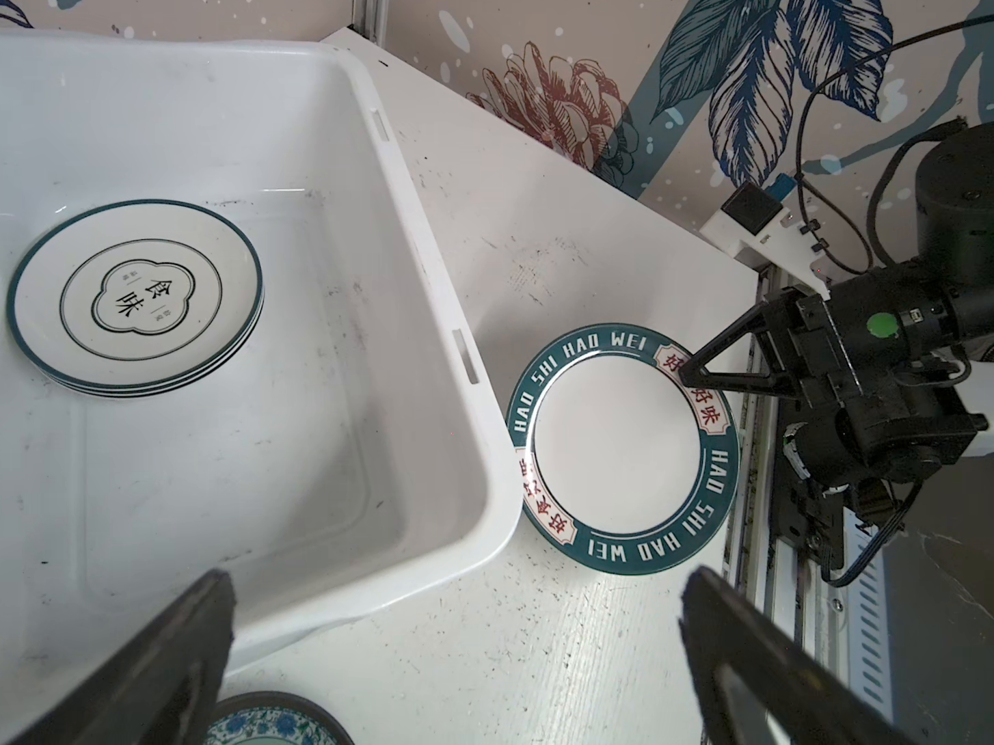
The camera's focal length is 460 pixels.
Prompt: the 3d offset from hand to the teal plate at [270, 718] in hand frame
Measure in m. Just the number. Use signs: + is left and down and forward.
Response: +0.114, +0.246, +0.095

Prompt: hey which is nearer the gripper tips, the plastic bin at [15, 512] or the lettered plate at [625, 441]?
Response: lettered plate

